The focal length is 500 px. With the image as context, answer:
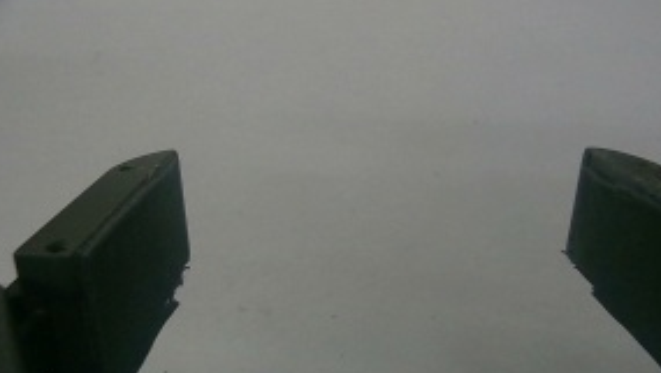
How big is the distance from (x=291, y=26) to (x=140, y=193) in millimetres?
160

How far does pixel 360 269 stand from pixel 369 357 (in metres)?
0.027

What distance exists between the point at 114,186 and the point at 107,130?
0.435 ft

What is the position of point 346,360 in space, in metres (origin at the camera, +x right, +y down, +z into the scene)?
(0.005, 0.048, 0.140)

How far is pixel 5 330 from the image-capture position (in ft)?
0.198

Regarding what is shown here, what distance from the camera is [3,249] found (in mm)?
178

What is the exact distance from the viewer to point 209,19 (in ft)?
0.770

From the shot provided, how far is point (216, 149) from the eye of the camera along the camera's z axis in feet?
0.623

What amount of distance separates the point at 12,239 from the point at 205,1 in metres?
0.136

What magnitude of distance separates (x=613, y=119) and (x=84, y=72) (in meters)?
0.217

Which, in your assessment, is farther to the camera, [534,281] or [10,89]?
[10,89]

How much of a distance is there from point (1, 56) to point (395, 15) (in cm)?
18.7

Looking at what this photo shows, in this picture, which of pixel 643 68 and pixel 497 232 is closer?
pixel 497 232

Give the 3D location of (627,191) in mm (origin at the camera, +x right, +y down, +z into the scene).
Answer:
(49, 1, 82)

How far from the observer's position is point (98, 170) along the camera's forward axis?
0.192m

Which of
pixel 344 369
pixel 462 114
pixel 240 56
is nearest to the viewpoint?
pixel 344 369

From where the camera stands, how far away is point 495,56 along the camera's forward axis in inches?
7.78

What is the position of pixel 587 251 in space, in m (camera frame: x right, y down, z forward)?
(0.047, 0.012, 0.091)

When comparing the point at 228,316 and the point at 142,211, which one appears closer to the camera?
the point at 142,211

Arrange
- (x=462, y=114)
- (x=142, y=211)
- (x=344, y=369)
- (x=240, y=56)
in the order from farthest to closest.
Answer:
(x=240, y=56) > (x=462, y=114) > (x=344, y=369) > (x=142, y=211)

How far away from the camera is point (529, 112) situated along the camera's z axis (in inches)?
7.08

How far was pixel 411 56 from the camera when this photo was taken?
0.669ft

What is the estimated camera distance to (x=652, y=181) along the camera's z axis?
0.082m
